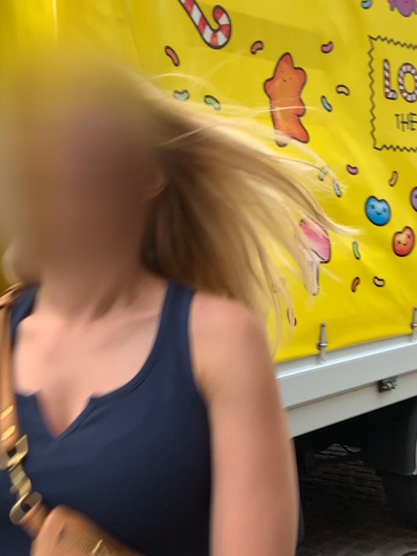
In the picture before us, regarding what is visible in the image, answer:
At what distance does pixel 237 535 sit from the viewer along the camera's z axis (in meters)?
0.69

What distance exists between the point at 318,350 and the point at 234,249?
5.51 feet

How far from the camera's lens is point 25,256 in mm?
1372

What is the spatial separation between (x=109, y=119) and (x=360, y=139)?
6.71 feet

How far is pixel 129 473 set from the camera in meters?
0.67

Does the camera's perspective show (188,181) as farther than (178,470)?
Yes

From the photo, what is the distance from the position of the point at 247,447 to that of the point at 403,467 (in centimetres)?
252

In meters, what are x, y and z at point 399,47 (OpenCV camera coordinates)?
(0.78, -0.94, 2.79)

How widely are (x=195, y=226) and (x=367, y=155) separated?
6.56 ft

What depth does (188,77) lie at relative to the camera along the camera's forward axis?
208 cm

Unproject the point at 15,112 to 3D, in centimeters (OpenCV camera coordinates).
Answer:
(-53, -45, 190)

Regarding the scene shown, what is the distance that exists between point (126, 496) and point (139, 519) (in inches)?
1.1

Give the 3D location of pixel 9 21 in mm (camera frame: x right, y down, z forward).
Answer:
(-546, -704, 1910)

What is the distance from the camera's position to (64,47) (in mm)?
1792

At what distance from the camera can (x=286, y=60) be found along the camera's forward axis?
2.38 m

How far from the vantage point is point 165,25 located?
201 centimetres

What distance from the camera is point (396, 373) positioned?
2814mm

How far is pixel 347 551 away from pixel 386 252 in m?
1.32

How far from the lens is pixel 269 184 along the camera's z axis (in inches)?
30.2

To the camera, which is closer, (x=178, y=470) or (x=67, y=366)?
(x=178, y=470)
